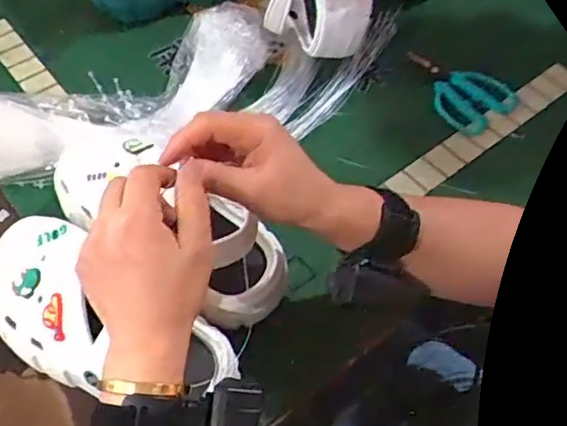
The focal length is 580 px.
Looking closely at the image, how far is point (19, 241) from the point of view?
0.498 metres

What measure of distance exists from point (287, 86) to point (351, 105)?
0.266ft

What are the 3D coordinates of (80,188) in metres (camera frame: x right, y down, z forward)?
(-0.191, -0.023, 0.543)

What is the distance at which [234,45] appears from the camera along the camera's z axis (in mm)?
700

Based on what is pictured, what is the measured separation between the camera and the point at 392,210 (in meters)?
0.447

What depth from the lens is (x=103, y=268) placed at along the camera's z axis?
1.129ft

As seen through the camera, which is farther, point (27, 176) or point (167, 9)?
point (167, 9)

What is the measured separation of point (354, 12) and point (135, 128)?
0.284 m

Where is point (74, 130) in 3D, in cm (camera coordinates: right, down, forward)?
(-23.4, -9.2, 64.6)

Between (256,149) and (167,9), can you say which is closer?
(256,149)

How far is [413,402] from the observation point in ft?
1.920

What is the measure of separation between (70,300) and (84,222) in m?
0.113

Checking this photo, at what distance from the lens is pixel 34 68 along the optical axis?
2.385 ft

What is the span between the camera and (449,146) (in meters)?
0.660

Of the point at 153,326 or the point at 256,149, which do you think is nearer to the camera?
the point at 153,326

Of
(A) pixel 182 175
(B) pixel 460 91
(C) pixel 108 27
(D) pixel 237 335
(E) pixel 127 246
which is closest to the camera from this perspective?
(E) pixel 127 246

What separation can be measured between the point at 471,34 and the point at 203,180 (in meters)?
0.475

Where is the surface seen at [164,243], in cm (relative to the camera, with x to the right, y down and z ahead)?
(-7.2, 1.9, 34.9)

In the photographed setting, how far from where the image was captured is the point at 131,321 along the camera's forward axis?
0.343 metres

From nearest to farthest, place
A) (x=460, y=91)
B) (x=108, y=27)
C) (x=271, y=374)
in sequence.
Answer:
(x=271, y=374), (x=460, y=91), (x=108, y=27)

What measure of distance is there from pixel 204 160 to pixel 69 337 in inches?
7.11

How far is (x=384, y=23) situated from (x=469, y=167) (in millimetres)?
258

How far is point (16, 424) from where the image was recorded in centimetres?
49.2
